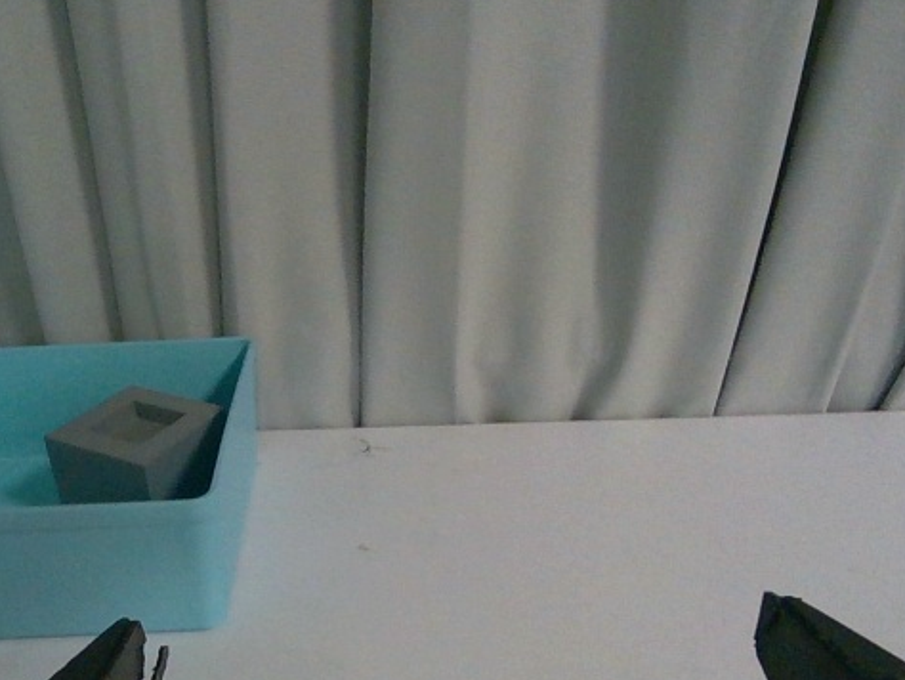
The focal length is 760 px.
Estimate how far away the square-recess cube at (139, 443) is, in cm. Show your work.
Actual size ≈ 11.0 cm
Opposite edges: (46, 448), (210, 441)
Size in the image = √((210 − 46)² + (448 − 441)²) = 164 px
Distance from the camera = focal length × actual size ÷ size in the image = 760 × 11.0 ÷ 164 = 51.0 cm
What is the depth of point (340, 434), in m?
0.680
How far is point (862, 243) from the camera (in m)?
0.588
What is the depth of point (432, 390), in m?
0.673
